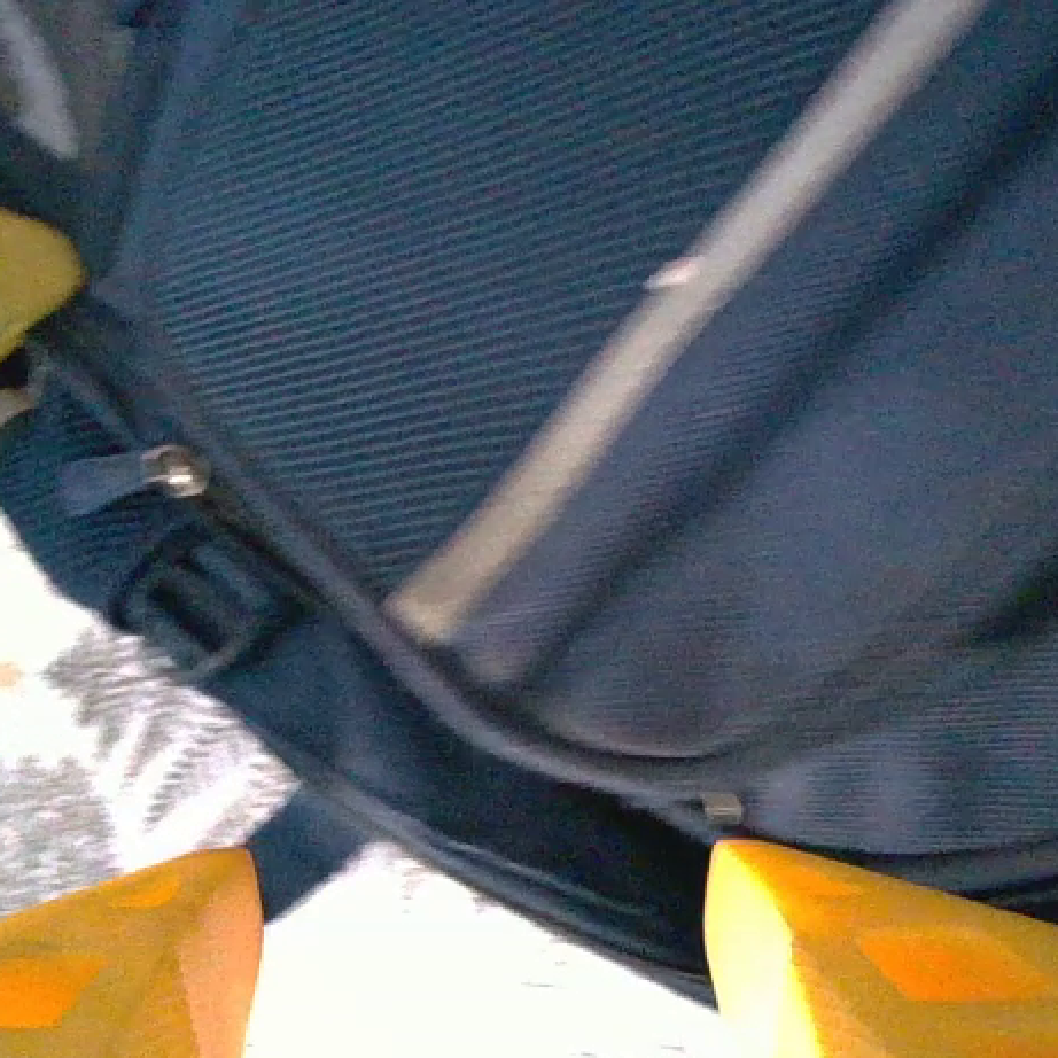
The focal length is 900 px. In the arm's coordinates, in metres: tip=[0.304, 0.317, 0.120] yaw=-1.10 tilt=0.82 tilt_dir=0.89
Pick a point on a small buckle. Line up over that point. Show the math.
Small buckle: at (191, 602)
Where the gripper would land: (668, 855)
Error right in the image ≈ -0.113 m
Error up in the image ≈ 0.061 m
Image right, in the arm's axes = (cos(yaw), sin(yaw)) = (cos(-1.10), sin(-1.10)) = (0.454, -0.891)
Image up, in the arm's axes = (-sin(yaw), cos(yaw)) = (0.891, 0.454)
Move = error right × image right + error up × image up = -0.113 × (0.454, -0.891) + 0.061 × (0.891, 0.454) = (0.003, 0.128) m
Goal = tip + move = (0.304, 0.317) + (0.003, 0.128) = (0.307, 0.445) m
Length of the move = √(0.003² + 0.128²) = 0.128 m
Already lined up (within 0.02 m)? 0.128 ≥ 0.02, so no
